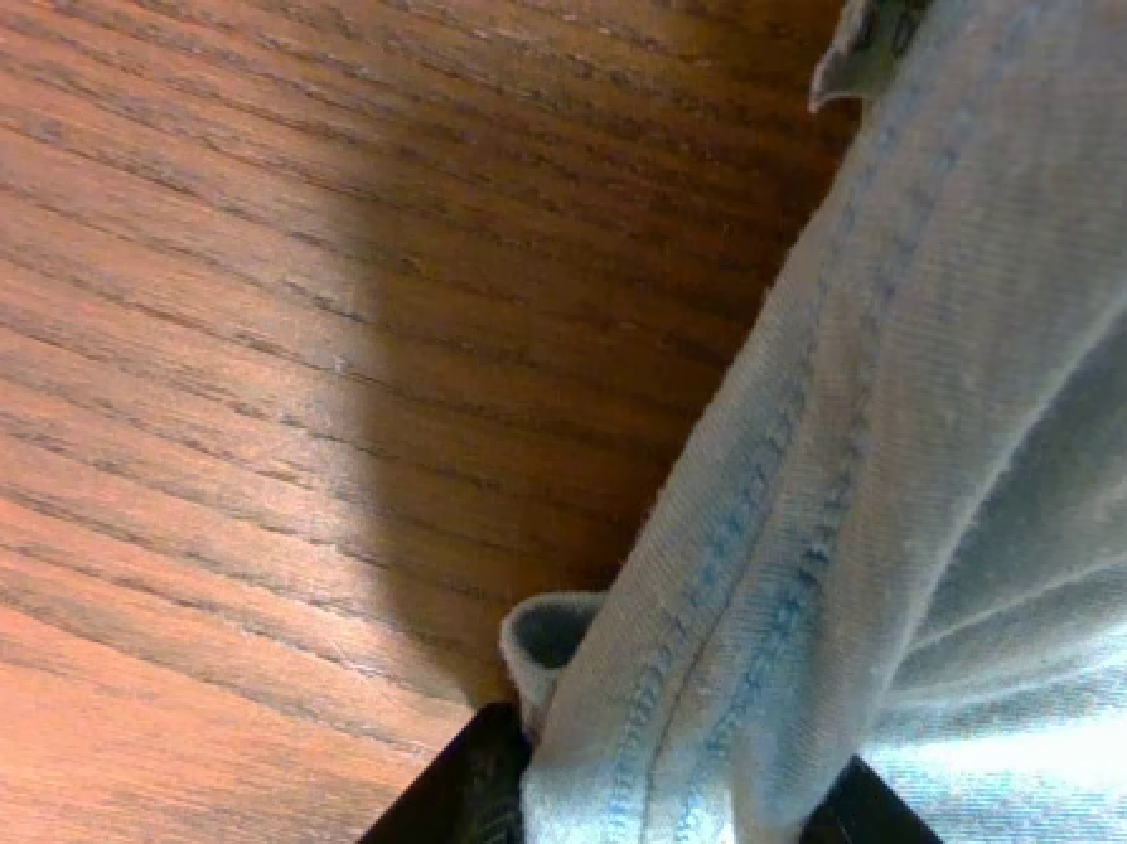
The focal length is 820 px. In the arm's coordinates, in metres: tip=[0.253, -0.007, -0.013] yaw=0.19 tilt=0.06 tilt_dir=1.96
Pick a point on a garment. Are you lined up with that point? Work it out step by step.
Garment: at (1032, 565)
Spot straight below the gripper: (635, 744)
Error right in the image: about 0.041 m
Error up in the image: about 0.026 m
Image right, in the arm's axes = (cos(yaw), sin(yaw)) = (cos(0.19), sin(0.19)) = (0.982, 0.189)
Image up, in the arm's axes = (-sin(yaw), cos(yaw)) = (-0.189, 0.982)
Move = error right * image right + error up * image up = 0.041 * (0.982, 0.189) + 0.026 * (-0.189, 0.982) = (0.035, 0.033) m
New position = tip + move = (0.253, -0.007) + (0.035, 0.033) = (0.288, 0.026) m
Distance to move = sqrt(0.035^2 + 0.033^2) = 0.048 m
Lined up (within 0.02 m)? 0.048 >= 0.02, so no
